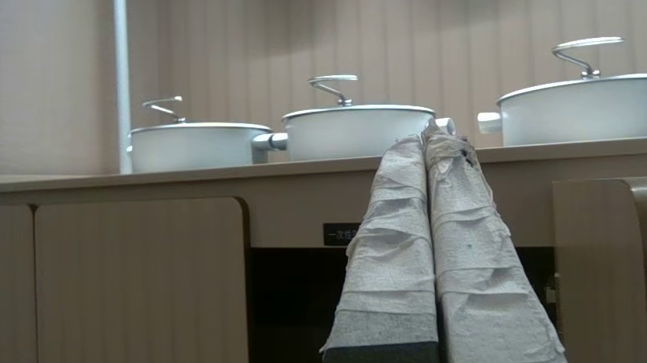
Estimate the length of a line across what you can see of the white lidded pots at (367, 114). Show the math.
Real size ≈ 30.2 cm
Edge pixels: (283, 120), (432, 110)
Size in the image = √((432 − 283)² + (120 − 110)²) = 149 px
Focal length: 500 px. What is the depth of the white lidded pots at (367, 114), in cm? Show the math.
Distance from the camera = focal length × real size / size in the image = 500 × 30.2 / 149 = 101.3 cm
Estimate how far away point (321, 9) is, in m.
1.40
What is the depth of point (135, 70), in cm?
153.1
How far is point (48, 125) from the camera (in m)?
1.33
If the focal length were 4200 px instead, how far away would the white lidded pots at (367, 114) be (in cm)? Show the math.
Distance from the camera = focal length × real size / size in the image = 4200 × 30.2 / 149 = 851.3 cm
